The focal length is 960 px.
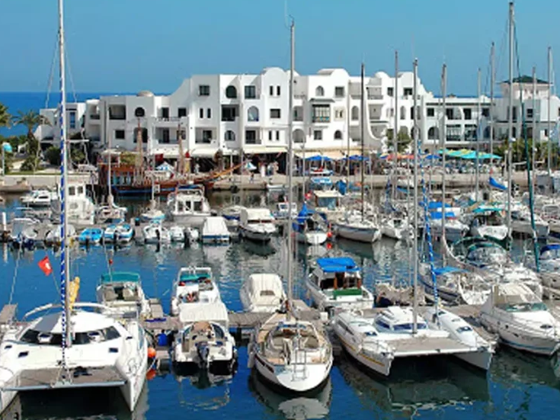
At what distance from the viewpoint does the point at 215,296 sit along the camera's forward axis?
37015mm

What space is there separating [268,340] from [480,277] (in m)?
12.9

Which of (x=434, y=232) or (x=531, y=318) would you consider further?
(x=434, y=232)

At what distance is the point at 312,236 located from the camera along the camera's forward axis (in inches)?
2197

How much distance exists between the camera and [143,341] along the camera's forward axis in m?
29.8

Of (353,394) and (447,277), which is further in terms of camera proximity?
(447,277)

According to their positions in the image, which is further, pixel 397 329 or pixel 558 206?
pixel 558 206

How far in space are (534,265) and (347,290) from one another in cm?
1177

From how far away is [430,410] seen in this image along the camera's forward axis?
28.3 m

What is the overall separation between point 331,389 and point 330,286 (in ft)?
30.9

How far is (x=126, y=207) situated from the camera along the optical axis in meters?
75.0

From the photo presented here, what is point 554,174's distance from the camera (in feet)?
253

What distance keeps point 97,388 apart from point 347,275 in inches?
522

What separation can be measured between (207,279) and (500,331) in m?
12.5

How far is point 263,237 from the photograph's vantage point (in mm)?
57197

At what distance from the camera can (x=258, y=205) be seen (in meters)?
77.4

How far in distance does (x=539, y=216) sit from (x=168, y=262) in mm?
24296

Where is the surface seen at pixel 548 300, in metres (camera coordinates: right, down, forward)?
(11.01, 3.72, 39.26)

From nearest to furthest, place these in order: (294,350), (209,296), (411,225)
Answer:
1. (294,350)
2. (209,296)
3. (411,225)

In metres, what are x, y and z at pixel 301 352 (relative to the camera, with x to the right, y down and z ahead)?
(0.65, 4.33, 29.20)

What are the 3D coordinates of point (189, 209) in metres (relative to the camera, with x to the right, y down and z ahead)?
(-6.08, -0.05, 64.49)

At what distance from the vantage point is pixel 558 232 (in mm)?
59103

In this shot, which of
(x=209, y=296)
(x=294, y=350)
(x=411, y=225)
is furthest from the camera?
(x=411, y=225)
